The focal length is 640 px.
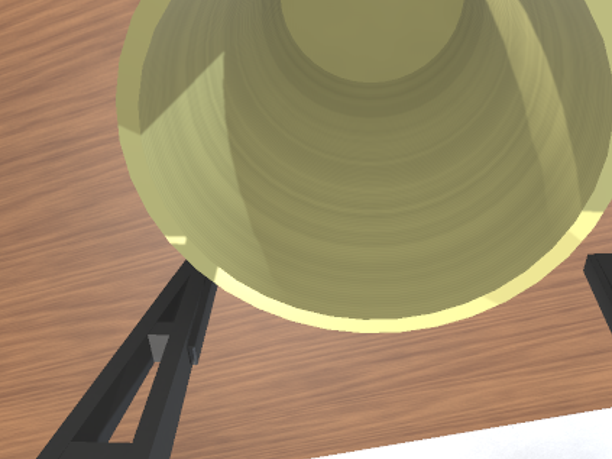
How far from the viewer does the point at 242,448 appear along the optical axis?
0.256 m

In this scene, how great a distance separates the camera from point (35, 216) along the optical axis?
0.648ft

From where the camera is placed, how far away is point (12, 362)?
23.7cm

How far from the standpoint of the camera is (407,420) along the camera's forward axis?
0.239m

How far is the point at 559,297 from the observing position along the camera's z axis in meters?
0.199

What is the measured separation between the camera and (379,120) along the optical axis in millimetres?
146

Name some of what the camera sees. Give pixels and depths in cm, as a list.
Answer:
- cup (376, 97): 15.3 cm

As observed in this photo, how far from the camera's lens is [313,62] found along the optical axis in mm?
157
